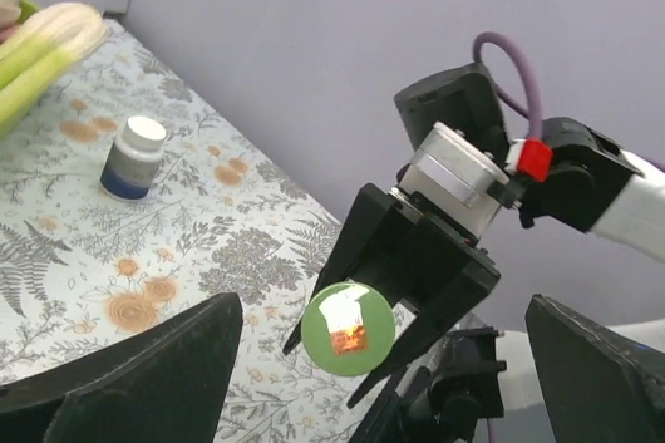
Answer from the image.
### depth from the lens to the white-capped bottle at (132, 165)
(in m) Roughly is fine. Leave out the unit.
0.51

